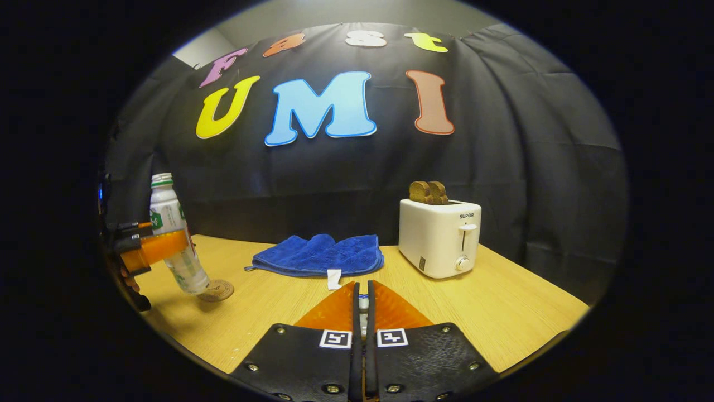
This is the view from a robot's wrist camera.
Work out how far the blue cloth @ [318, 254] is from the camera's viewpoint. 14.7 inches
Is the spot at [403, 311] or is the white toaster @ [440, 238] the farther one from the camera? the white toaster @ [440, 238]
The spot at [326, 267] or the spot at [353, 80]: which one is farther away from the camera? the spot at [353, 80]
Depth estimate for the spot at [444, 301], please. 8.8 inches
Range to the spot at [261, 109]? 18.7 inches
